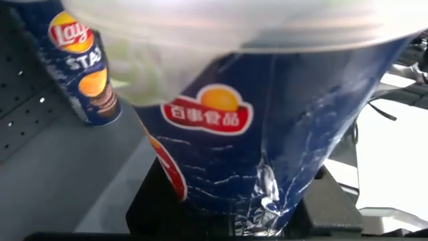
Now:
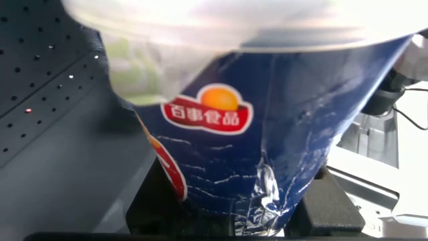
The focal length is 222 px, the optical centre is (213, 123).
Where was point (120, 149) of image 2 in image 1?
[102, 155]
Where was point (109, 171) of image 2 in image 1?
[91, 175]
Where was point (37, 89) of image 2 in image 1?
[21, 102]
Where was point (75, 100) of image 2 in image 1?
[58, 113]
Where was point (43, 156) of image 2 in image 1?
[27, 165]
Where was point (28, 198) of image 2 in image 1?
[12, 203]
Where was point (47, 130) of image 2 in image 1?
[30, 141]
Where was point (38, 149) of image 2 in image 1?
[22, 159]
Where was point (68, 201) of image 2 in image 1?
[53, 203]
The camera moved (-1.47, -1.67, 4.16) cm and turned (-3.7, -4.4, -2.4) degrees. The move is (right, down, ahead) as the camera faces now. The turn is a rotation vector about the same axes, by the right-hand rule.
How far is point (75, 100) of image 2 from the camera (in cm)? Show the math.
In image 1: (58, 113)
Lens distortion: small
With the camera's turn undone = (58, 113) rotated by (3.7, 4.4, 2.4) degrees = (82, 94)
Parallax in x = 82 - 75 = 7 px, too small to triangulate
Depth ≈ 34.2 cm
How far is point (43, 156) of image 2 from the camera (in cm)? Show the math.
In image 1: (27, 165)
Lens distortion: small
With the camera's turn undone = (27, 165) rotated by (3.7, 4.4, 2.4) degrees = (55, 141)
Parallax in y = 141 - 156 = -15 px
Pixels from centre = 141 - 123 = 18 px
Depth = (focal length * move down - pixels from centre * move ahead) / parallax = (222 * (-1.67) - 18 * 4.16) / (-15) = (-370.74 - 74.88) / (-15) = -445.62 / (-15) = 29.7 cm
